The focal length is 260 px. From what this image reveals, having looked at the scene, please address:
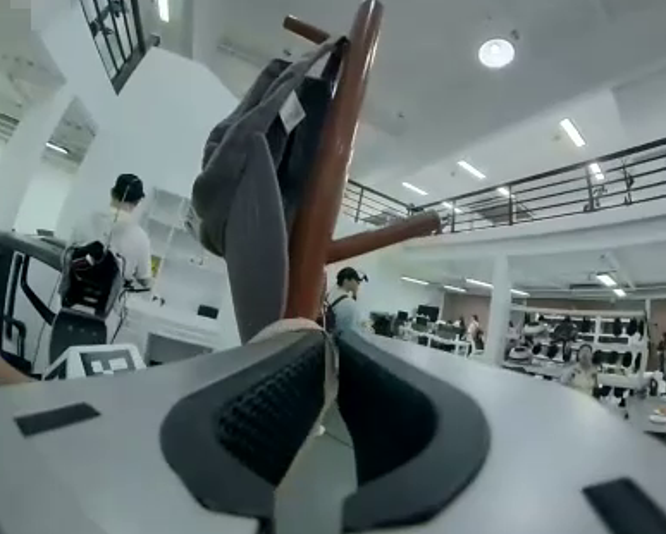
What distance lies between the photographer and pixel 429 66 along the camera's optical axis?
12.359 feet

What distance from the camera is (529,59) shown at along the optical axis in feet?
9.15

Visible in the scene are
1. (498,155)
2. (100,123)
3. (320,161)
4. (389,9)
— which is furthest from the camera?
(498,155)

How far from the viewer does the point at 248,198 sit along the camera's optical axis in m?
0.14

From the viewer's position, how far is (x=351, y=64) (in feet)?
0.64

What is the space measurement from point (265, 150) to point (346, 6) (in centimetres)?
519.5

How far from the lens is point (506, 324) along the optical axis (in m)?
3.47

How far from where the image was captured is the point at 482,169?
20.516 ft

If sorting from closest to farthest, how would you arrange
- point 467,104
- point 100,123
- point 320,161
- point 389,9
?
1. point 320,161
2. point 100,123
3. point 389,9
4. point 467,104

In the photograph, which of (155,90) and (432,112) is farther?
(432,112)

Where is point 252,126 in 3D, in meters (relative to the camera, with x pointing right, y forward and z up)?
(-0.052, 0.144, 0.087)

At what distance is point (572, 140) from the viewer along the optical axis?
4.02 meters

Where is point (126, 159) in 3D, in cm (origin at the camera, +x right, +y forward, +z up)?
(-214.9, 210.6, 100.2)

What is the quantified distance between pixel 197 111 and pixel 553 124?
6476mm

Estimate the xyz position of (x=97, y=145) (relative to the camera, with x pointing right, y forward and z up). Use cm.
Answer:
(-250.9, 197.4, 113.4)

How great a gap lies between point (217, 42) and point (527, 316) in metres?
8.45

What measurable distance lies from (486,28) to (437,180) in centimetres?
487.5

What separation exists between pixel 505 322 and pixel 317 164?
13.877 feet

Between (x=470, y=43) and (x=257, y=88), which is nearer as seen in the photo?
(x=257, y=88)

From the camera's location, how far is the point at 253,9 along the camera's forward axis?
338.0 cm

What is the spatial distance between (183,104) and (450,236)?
4718mm

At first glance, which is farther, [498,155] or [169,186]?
[498,155]

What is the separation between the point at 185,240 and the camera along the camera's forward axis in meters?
2.42
